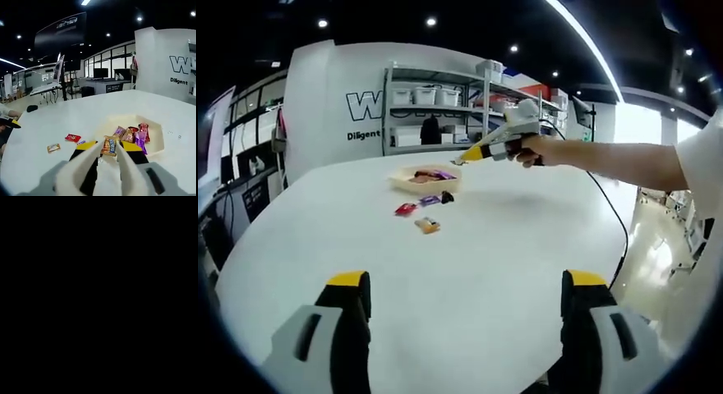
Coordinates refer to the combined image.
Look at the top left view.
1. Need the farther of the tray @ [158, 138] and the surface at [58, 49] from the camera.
surface at [58, 49]
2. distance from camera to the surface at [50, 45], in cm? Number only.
303.5
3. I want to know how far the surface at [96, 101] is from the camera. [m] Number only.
0.603
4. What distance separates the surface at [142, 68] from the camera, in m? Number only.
2.101
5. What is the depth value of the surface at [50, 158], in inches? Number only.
6.3
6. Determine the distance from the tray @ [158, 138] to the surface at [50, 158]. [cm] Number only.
30.5
